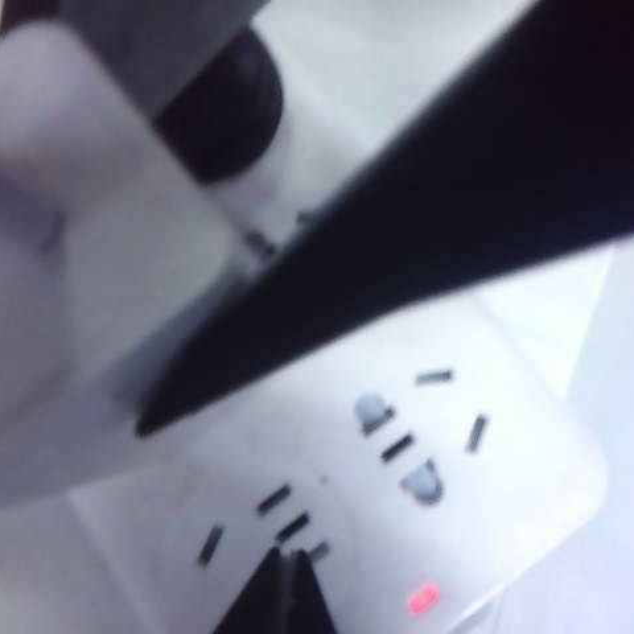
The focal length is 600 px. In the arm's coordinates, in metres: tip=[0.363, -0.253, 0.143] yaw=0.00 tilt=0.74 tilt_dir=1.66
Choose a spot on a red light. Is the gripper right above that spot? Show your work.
Red light: pixel (423, 598)
Going straight down, the gripper lands at: (321, 525)
Gap right in the picture ≈ 0.024 m
Gap up in the picture ≈ -0.016 m
Picture right, in the arm's axes = (cos(yaw), sin(yaw)) = (cos(0.00), sin(0.00)) = (1.000, 0.000)
Picture up, in the arm's axes = (-sin(yaw), cos(yaw)) = (0.000, 1.000)
Move = gap right × picture right + gap up × picture up = 0.024 × (1.000, 0.000) + (-0.016) × (0.000, 1.000) = (0.024, -0.016) m
New position = tip + move = (0.363, -0.253) + (0.024, -0.016) = (0.387, -0.269) m
Distance to move = √(0.024² + (-0.016)²) = 0.029 m
Lined up (within 0.02 m)? 0.029 ≥ 0.02, so no
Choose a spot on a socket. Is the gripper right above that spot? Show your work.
Socket: pixel (466, 451)
Going straight down, the gripper lands at: (321, 525)
Gap right in the picture ≈ 0.035 m
Gap up in the picture ≈ 0.018 m
Picture right, in the arm's axes = (cos(yaw), sin(yaw)) = (cos(0.00), sin(0.00)) = (1.000, 0.000)
Picture up, in the arm's axes = (-sin(yaw), cos(yaw)) = (0.000, 1.000)
Move = gap right × picture right + gap up × picture up = 0.035 × (1.000, 0.000) + 0.018 × (0.000, 1.000) = (0.035, 0.018) m
New position = tip + move = (0.363, -0.253) + (0.035, 0.018) = (0.398, -0.235) m
Distance to move = √(0.035² + 0.018²) = 0.039 m
Lined up (within 0.02 m)? 0.039 ≥ 0.02, so no
